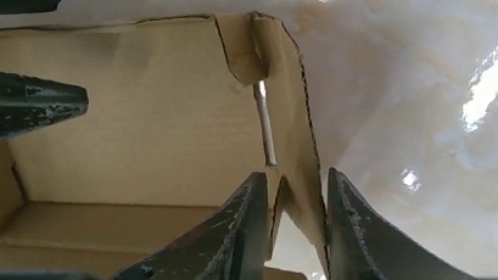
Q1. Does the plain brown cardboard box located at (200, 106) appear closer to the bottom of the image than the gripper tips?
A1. no

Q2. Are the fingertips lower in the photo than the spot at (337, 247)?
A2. no

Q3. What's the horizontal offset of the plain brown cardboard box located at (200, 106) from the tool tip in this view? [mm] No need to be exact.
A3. left by 38 millimetres

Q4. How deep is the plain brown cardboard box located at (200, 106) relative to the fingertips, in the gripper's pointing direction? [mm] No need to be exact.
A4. 41 millimetres

